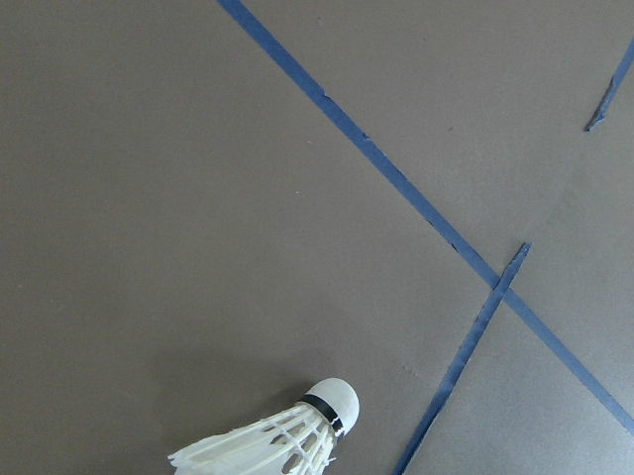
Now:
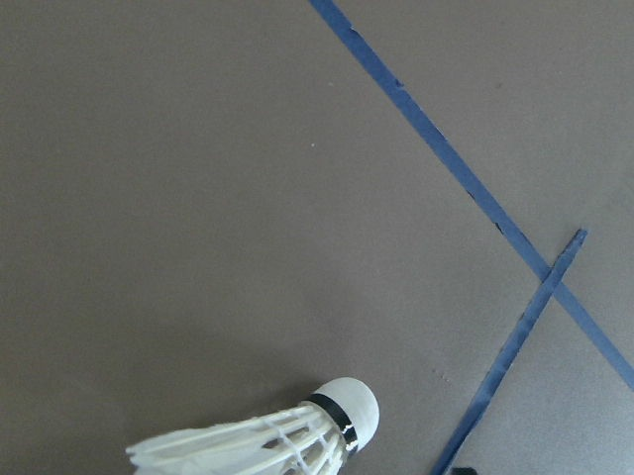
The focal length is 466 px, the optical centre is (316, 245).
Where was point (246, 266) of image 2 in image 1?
[249, 294]
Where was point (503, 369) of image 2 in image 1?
[462, 363]
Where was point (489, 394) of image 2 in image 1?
[452, 384]
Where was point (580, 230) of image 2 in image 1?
[524, 243]
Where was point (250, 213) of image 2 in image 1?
[250, 251]
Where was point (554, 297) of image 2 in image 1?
[503, 301]
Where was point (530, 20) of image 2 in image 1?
[475, 71]
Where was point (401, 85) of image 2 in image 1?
[368, 137]
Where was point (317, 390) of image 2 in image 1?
[309, 391]
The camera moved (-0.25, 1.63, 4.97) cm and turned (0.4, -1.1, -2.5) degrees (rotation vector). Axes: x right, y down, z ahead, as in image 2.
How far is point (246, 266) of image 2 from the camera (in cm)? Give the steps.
In image 1: (249, 294)
Lens distortion: small
With the camera's turn undone = (249, 294) rotated by (-0.4, 1.1, 2.5) degrees = (256, 294)
Parallax in y = 294 − 266 = 28 px
Pixels from centre = 294 − 245 = 49 px
Depth = (focal length × move down − pixels from centre × move ahead) / parallax = (466 × 1.63 − 49 × 4.97) / 28 = (759.58 − 243.53) / 28 = 516.05 / 28 = 18.4 cm
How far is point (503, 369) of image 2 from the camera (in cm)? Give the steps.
In image 1: (462, 363)
Lens distortion: small
With the camera's turn undone = (462, 363) rotated by (-0.4, 1.1, 2.5) degrees = (467, 374)
Parallax in x = 467 − 503 = -36 px
Pixels from centre = 467 − 316 = 151 px
Depth = (focal length × move right − pixels from centre × move ahead) / parallax = (466 × (-0.25) − 151 × 4.97) / (-36) = (-116.5 − 750.47) / (-36) = -866.97 / (-36) = 24.1 cm
